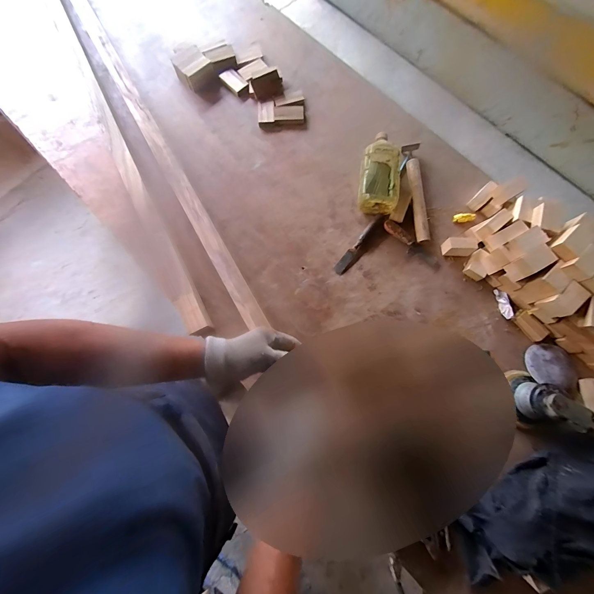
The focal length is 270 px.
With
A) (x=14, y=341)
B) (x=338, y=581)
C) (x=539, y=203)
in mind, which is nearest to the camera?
(x=14, y=341)

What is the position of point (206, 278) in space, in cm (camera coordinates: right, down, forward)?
(-21.8, -4.4, 65.6)

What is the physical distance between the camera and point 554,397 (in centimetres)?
51.2

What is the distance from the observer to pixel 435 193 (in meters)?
0.706

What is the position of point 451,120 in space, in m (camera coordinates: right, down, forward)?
(0.882, -1.006, 1.552)

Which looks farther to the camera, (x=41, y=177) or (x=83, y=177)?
(x=41, y=177)

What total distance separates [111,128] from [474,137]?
1741 millimetres

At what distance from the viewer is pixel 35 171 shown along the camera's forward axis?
5.012 ft

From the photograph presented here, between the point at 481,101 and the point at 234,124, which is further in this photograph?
the point at 481,101

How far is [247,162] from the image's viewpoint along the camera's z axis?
743 millimetres

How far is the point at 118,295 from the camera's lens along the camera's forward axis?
1.431 metres

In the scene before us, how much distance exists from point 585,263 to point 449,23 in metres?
1.579

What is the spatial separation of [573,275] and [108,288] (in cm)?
177.0

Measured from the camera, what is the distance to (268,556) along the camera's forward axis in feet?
1.044

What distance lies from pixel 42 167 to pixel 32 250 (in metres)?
0.493

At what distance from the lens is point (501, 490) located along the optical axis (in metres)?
0.527

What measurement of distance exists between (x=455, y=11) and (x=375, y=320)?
171.8cm

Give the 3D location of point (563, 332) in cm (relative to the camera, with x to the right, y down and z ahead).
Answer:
(57.8, 7.7, 59.2)

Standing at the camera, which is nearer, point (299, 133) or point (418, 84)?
point (299, 133)

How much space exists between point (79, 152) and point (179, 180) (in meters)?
0.325

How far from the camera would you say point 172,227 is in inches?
25.94

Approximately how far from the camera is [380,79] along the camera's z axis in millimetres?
1802

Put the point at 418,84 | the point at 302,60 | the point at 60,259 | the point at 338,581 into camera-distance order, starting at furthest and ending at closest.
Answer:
the point at 418,84 → the point at 60,259 → the point at 338,581 → the point at 302,60
